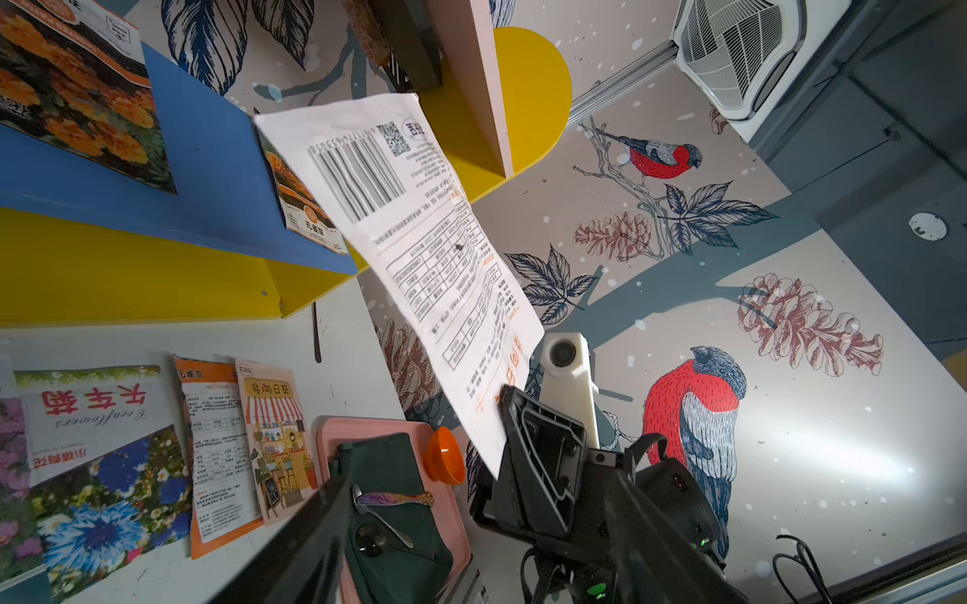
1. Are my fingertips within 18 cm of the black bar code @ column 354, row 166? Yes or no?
yes
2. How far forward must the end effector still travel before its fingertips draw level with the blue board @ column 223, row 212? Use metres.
0.237 m
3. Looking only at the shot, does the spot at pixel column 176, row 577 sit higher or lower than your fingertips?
lower
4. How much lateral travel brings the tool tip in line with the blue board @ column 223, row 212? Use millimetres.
left 225 mm
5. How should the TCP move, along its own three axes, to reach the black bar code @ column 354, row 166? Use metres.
left 0.050 m, up 0.069 m and forward 0.084 m
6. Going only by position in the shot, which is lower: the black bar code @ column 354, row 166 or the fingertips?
the fingertips
